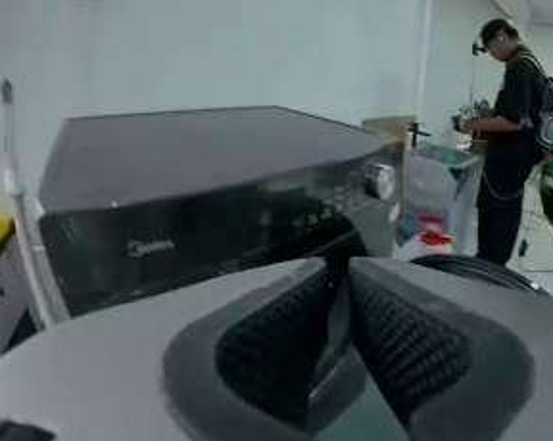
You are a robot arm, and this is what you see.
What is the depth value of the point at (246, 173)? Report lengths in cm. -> 36.0
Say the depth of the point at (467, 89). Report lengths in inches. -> 105.7
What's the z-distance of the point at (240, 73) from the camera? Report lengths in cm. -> 101.4
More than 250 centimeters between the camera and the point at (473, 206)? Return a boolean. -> false
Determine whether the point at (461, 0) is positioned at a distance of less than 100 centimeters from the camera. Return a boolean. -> false
